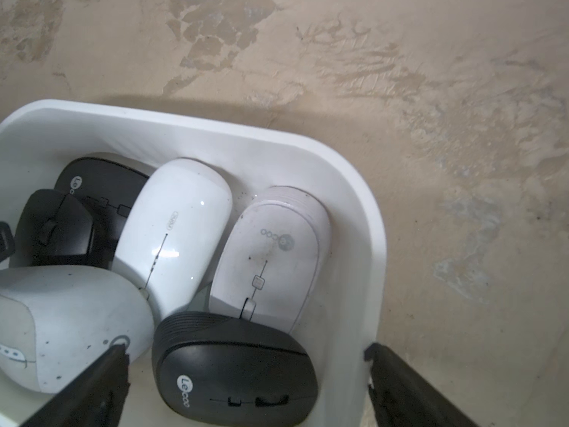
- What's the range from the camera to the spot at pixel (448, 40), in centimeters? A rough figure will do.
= 20
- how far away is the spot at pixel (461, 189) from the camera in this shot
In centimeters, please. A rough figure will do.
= 18
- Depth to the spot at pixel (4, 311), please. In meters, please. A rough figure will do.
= 0.11
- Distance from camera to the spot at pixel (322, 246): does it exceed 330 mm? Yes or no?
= no
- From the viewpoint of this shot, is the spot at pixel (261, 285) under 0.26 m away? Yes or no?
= yes
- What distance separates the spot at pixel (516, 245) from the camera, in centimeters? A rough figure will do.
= 17
